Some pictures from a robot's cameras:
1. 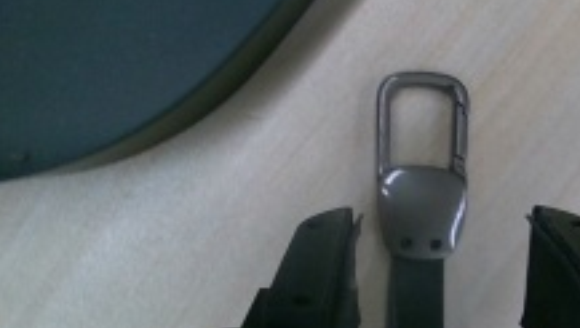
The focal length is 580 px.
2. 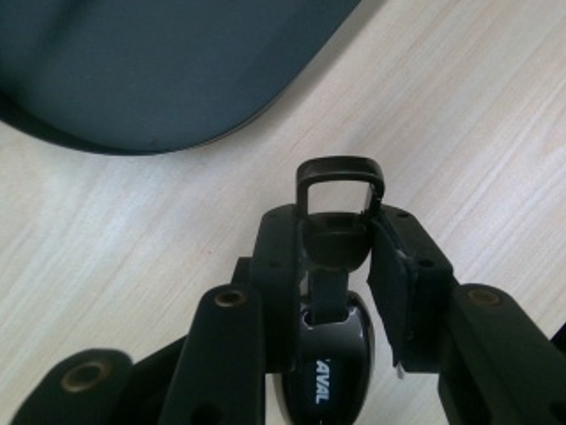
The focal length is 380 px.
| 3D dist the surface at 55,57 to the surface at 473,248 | 0.199 meters. |
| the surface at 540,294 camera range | 0.187 meters. |
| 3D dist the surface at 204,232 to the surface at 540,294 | 0.168 meters. |
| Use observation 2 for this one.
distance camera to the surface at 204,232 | 0.170 meters. |
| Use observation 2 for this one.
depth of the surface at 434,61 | 0.165 meters. |
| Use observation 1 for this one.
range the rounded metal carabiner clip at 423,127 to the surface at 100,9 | 0.076 meters. |
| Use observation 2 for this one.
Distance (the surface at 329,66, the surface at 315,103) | 0.017 meters. |
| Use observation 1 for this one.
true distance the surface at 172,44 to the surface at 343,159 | 0.046 meters. |
